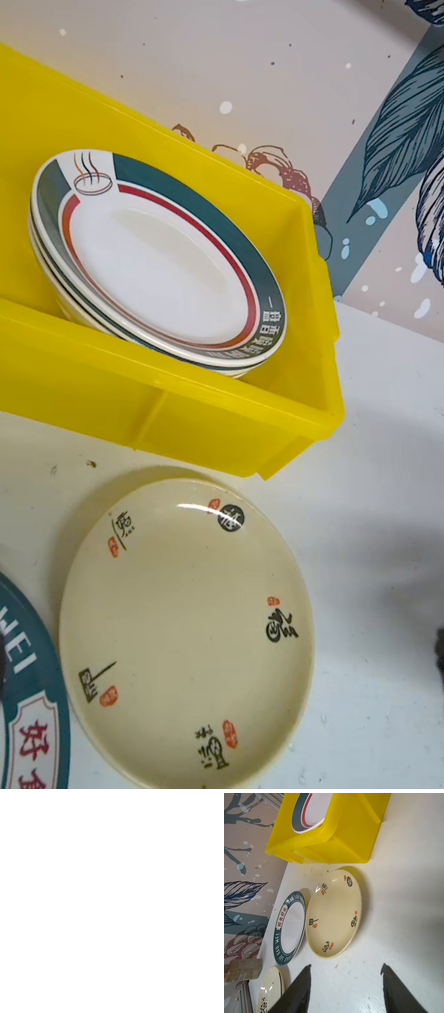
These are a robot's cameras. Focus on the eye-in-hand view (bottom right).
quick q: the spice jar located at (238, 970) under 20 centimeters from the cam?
no
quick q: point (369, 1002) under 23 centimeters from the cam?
yes
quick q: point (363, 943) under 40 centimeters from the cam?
yes
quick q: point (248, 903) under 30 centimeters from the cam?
no
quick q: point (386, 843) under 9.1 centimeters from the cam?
no
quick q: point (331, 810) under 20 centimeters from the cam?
yes
